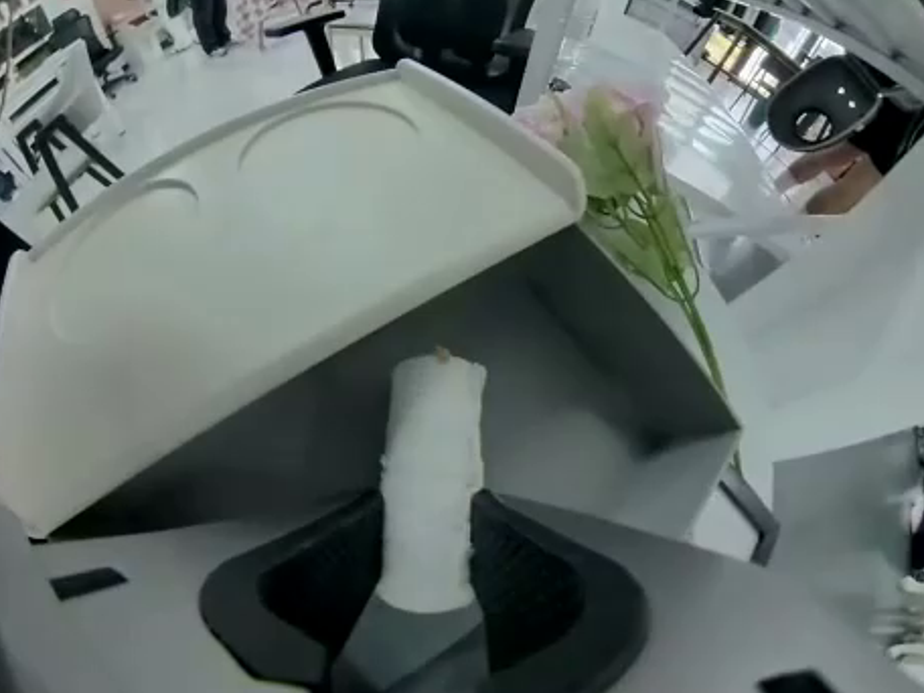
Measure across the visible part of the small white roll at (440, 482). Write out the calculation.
True span ≈ 3.5 cm
Endpoints: (381, 480), (481, 484)
Span in the image = √((481 - 381)² + (484 - 480)²) = 100 px
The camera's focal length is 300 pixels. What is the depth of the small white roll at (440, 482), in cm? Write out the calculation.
Depth = focal length × true span / span in the image = 300 × 3.5 / 100 = 10.5 cm
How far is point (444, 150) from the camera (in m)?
0.12
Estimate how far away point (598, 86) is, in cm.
14.5
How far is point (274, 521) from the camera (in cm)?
7.1
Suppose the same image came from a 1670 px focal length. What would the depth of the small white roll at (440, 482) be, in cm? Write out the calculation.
Depth = focal length × true span / span in the image = 1670 × 3.5 / 100 = 58.5 cm
